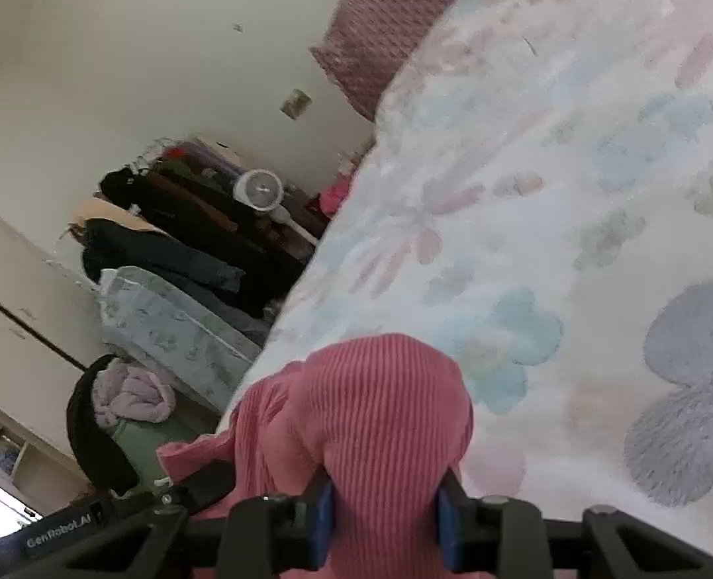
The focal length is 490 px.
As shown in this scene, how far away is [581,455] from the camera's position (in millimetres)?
275

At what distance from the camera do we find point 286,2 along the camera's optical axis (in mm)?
1997

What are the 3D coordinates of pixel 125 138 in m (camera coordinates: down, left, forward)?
(-0.916, 1.340, 2.590)

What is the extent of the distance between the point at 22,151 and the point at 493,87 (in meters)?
2.56

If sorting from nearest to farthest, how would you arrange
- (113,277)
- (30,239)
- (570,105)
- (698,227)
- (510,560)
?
(510,560), (698,227), (570,105), (113,277), (30,239)

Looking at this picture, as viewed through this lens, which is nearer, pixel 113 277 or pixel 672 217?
pixel 672 217

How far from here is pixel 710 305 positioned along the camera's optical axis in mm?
250

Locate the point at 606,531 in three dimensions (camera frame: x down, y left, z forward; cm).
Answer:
(4.2, -4.4, 7.2)

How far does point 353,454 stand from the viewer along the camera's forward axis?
0.12m

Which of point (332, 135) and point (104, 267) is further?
point (332, 135)

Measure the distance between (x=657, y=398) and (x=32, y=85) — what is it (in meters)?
3.33

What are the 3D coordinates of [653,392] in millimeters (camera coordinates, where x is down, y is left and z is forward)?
(57, -179, 257)

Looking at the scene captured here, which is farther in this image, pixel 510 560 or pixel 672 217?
pixel 672 217

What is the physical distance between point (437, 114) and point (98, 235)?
1617 millimetres

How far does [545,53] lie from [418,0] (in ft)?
2.98

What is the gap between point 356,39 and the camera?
5.888ft

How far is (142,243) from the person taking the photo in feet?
6.80

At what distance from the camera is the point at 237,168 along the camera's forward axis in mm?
2540

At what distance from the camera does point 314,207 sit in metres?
2.73

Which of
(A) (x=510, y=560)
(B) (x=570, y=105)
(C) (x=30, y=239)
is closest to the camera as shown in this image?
(A) (x=510, y=560)

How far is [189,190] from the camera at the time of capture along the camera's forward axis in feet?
7.66

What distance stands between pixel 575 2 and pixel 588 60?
1.345 ft

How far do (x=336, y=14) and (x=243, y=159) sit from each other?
41.19 inches
